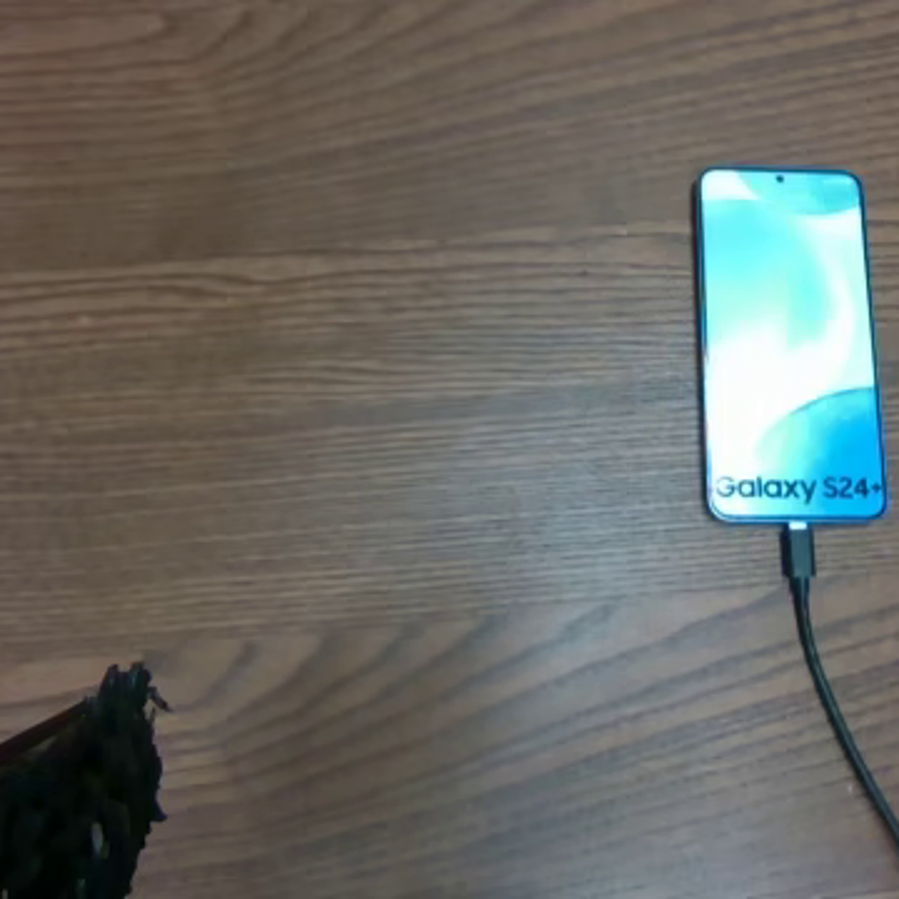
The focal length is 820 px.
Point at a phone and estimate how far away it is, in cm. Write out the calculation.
Pixel: (792, 438)
Edges: (783, 170), (796, 520)
Apparent size = √((796 - 783)² + (520 - 170)²) = 350 px
True size ≈ 15.6 cm
Distance from the camera = focal length × true size / apparent size = 820 × 15.6 / 350 = 36.5 cm
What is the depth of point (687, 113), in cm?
37.5
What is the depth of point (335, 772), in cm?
31.0
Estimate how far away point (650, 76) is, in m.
0.378
